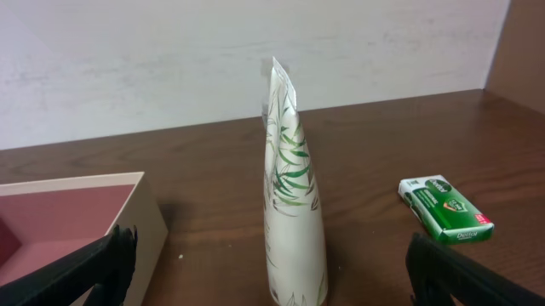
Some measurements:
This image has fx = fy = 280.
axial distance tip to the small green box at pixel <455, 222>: 15.0 cm
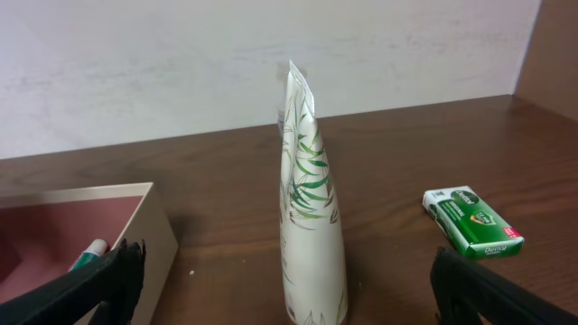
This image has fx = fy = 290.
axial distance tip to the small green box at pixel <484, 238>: 14.7 cm
